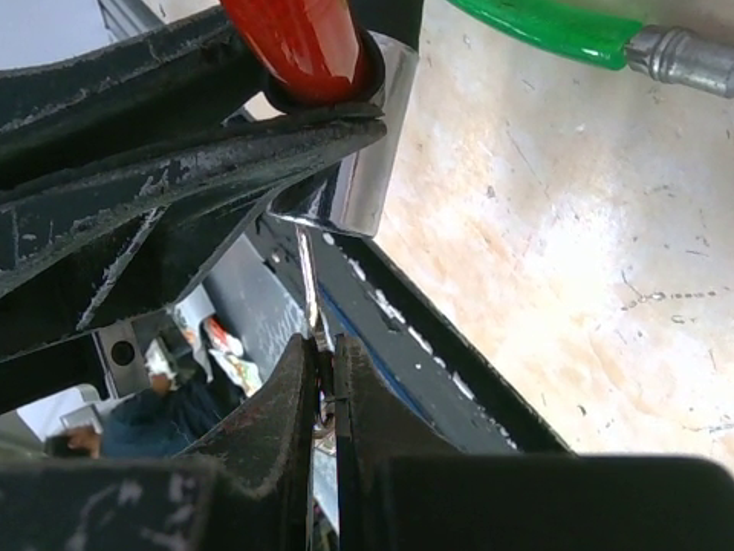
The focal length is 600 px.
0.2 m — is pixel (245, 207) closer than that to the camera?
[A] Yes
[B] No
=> A
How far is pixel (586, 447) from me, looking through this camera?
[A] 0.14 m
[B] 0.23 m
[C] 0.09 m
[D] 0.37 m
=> B
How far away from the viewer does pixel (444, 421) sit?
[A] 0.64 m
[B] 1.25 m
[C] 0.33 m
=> C
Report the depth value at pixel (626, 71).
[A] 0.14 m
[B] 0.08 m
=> A
